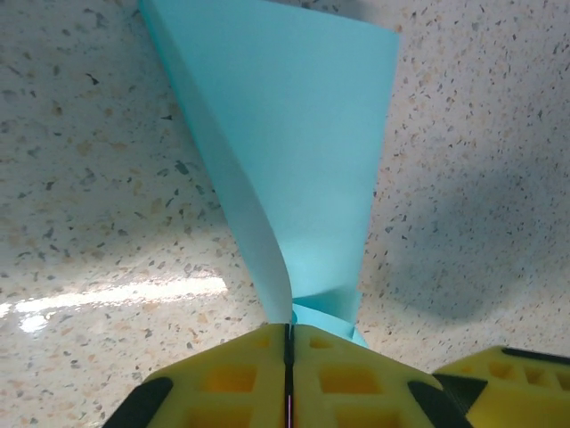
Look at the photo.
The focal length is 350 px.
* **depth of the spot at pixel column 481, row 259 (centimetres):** 20.2
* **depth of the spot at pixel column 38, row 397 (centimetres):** 11.4
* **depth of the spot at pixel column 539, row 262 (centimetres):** 23.4
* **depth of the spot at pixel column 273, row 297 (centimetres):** 13.9
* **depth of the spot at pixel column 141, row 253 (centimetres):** 11.5
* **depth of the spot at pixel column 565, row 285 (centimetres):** 26.2
